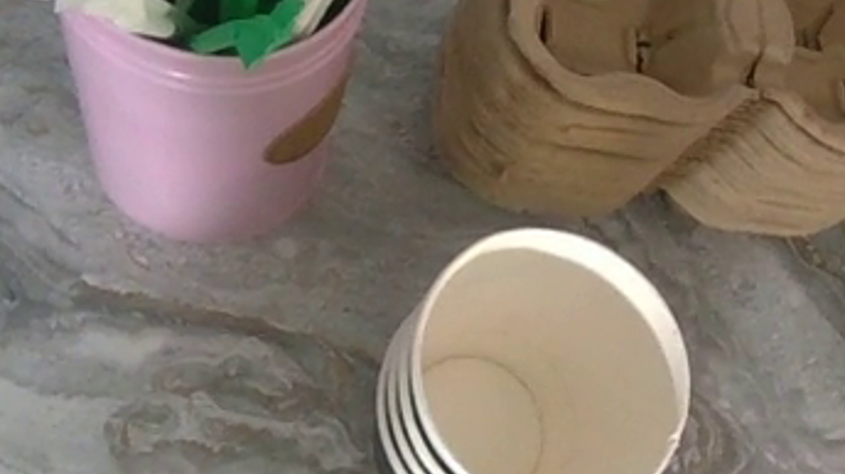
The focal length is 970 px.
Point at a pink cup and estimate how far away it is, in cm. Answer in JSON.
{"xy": [207, 143], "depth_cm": 34.3}
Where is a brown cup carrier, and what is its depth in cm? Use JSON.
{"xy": [649, 99], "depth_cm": 35.4}
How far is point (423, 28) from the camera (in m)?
0.505
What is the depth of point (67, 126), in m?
0.431
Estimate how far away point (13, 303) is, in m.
0.398
